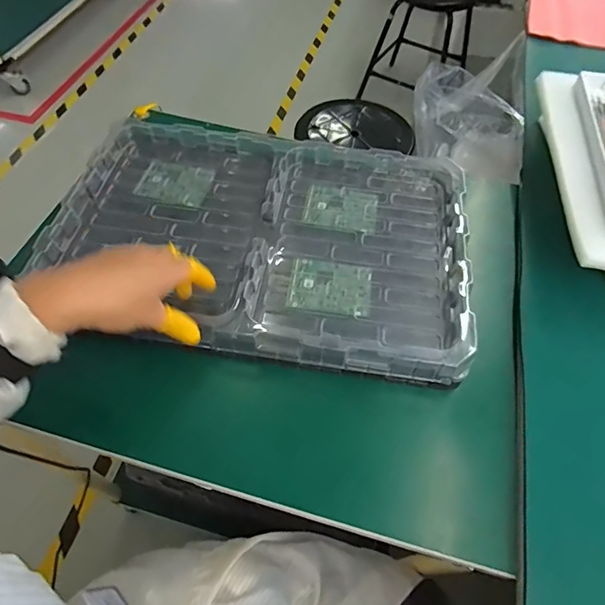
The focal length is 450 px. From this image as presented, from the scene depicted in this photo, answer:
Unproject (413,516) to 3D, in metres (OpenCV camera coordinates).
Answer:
(0.126, 0.243, 0.509)

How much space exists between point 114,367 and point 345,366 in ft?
0.751

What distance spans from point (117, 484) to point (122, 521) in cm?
17.4

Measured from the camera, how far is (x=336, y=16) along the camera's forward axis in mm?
2198

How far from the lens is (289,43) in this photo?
2.187m

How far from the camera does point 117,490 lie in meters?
0.919

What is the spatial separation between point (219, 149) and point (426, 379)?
1.328 ft

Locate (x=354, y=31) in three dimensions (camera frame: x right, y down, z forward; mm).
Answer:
(253, -1321, 2175)

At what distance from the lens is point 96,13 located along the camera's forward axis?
2140 mm

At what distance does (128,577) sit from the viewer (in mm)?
529

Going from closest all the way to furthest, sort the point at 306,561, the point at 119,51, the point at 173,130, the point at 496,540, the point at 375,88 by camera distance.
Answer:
1. the point at 496,540
2. the point at 306,561
3. the point at 173,130
4. the point at 375,88
5. the point at 119,51

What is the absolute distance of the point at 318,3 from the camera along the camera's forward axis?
216.7 cm

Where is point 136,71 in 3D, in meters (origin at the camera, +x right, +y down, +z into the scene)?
(-0.756, -1.053, 2.033)

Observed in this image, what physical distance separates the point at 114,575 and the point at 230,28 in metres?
2.408

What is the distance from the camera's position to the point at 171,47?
6.962 ft

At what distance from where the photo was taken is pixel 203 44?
7.198 ft

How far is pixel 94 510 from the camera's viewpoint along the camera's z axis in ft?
3.383

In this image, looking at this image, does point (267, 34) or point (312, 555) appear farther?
point (267, 34)

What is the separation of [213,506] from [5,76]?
186.8 centimetres

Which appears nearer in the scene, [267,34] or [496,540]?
[496,540]

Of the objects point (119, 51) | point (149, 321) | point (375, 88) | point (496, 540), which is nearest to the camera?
point (149, 321)

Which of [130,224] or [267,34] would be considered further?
[267,34]

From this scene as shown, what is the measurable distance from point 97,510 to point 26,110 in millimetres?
1664
